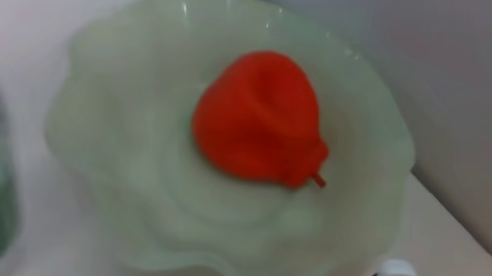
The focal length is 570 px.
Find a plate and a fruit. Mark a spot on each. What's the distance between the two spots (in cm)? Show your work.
Plate: at (118, 203), depth ≈ 34.1 cm
Fruit: at (256, 126), depth ≈ 34.2 cm
Gap across the image ≈ 9.3 cm
Depth gap = 34.2 - 34.1 = 0.1 cm
Distance = √(gap across the image² + depth gap²) = √(9.3² + 0.1²) = 9.3 cm
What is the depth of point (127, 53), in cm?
36.1
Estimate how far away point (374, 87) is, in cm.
39.8
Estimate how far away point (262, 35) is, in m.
0.410
